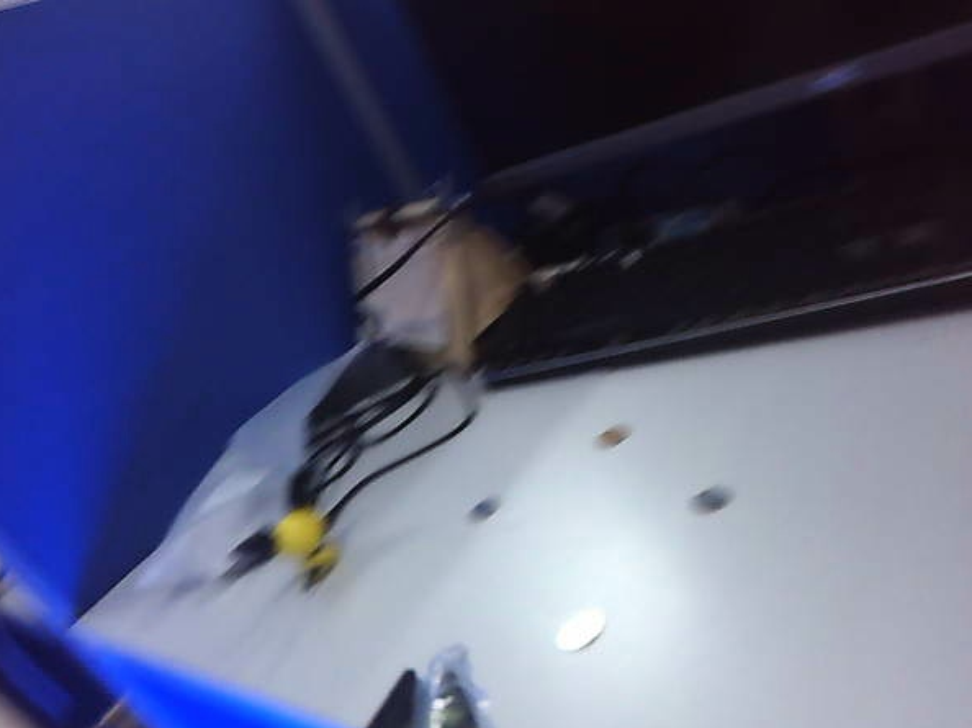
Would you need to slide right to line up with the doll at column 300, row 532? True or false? false
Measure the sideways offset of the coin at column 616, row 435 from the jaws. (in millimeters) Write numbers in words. eighty-one millimetres to the right
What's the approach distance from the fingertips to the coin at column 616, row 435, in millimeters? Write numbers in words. three hundred forty-four millimetres
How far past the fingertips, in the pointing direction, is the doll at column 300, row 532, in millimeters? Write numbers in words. two hundred ninety-seven millimetres
